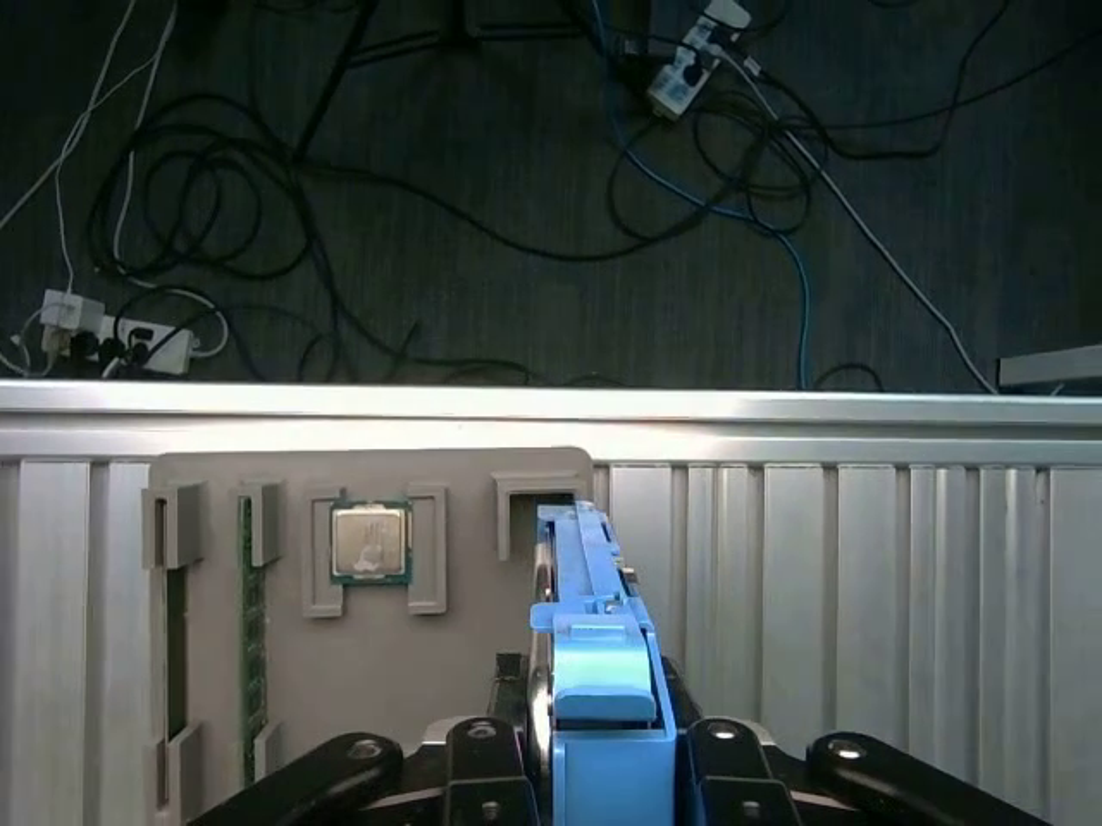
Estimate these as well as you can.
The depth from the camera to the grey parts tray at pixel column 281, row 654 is 31.5 centimeters.
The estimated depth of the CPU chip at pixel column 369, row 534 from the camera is 30.9 centimeters.
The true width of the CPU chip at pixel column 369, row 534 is 3.4 centimeters.
